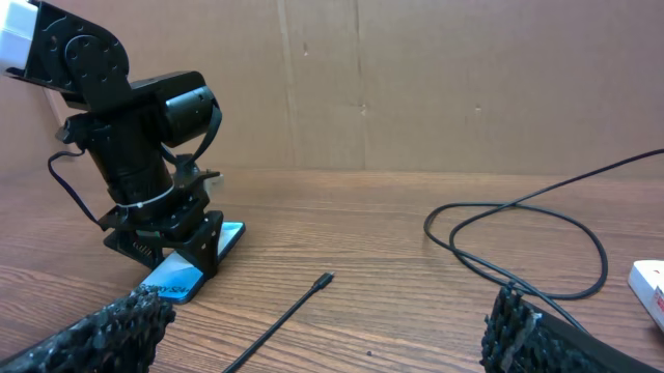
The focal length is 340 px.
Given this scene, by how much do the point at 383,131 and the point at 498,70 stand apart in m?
0.206

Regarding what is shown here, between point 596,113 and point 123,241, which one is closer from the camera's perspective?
point 123,241

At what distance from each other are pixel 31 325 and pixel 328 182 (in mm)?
441

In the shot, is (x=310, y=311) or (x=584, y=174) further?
(x=584, y=174)

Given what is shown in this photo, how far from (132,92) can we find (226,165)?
473 mm

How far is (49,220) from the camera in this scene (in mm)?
606

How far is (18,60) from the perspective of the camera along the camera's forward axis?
236 millimetres

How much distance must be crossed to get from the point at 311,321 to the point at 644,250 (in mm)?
372

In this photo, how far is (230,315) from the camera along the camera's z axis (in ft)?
1.137

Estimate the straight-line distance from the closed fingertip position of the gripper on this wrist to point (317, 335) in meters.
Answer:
0.243

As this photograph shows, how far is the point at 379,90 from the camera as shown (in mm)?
590

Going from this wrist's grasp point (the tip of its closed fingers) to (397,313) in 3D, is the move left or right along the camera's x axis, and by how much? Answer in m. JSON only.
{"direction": "right", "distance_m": 0.067}

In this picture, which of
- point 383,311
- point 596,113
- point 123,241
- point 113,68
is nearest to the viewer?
point 113,68

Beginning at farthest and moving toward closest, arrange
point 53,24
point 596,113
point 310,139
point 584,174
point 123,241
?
point 310,139 > point 584,174 > point 596,113 > point 123,241 > point 53,24

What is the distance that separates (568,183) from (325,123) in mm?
416

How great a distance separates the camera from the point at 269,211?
1.781ft

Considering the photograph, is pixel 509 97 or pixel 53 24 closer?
pixel 53 24

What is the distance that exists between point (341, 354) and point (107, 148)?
0.908 feet

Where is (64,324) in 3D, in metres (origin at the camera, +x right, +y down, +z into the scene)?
(-0.286, 0.152, 0.361)

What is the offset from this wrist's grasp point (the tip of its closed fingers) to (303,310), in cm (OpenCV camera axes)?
(-2.6, 9.4, 24.9)

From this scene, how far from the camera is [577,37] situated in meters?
0.470

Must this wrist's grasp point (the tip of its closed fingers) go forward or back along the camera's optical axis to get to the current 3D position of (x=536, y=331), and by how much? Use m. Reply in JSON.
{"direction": "back", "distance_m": 0.020}

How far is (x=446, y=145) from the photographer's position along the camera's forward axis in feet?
1.935

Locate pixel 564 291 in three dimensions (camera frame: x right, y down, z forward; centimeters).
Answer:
(23.1, 10.5, 32.7)

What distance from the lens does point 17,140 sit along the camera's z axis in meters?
0.873

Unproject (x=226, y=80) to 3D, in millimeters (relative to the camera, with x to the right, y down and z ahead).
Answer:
(-206, -212, 678)

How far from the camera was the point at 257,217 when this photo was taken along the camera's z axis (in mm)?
532
